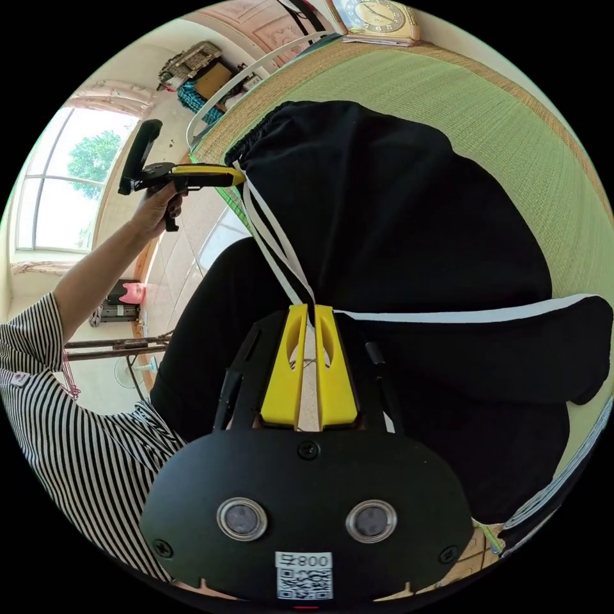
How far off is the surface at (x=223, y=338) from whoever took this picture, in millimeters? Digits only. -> 217
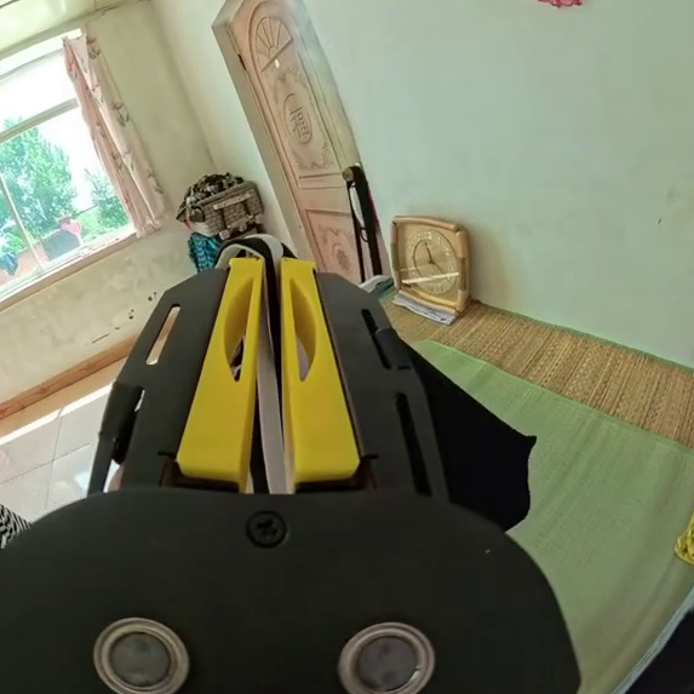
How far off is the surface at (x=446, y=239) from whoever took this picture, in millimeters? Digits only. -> 1112
